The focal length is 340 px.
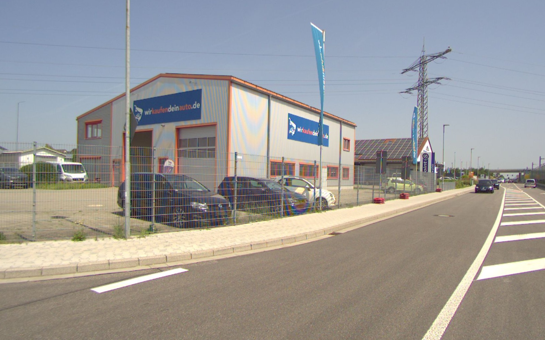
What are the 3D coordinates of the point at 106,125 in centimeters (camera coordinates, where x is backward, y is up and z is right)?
(-3012, 382, -1497)

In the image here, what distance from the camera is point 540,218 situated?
1324 centimetres

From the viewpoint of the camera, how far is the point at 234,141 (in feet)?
75.2

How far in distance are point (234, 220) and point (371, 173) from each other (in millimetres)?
11721

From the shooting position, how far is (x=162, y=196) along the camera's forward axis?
840 cm

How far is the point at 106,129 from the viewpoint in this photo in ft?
99.4

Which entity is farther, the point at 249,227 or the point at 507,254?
the point at 249,227

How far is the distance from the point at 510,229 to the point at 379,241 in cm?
488

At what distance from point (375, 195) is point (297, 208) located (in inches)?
332

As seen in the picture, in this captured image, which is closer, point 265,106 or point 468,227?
point 468,227

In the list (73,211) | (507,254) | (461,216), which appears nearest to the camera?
(507,254)

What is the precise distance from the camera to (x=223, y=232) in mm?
8538

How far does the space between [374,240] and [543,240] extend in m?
4.13

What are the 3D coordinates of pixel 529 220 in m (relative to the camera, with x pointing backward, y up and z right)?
(-12.80, -1.76, 9.29)

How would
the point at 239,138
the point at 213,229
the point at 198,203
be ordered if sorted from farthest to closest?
1. the point at 239,138
2. the point at 198,203
3. the point at 213,229

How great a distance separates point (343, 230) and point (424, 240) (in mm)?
2290

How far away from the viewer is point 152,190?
8.31 meters

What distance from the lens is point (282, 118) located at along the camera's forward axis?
27.9 metres

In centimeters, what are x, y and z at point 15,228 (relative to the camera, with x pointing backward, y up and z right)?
(-854, -145, -667)

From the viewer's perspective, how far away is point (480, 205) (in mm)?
19225

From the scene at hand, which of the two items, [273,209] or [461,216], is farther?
[461,216]

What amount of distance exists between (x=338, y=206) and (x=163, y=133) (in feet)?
51.3

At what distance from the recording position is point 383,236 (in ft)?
30.0
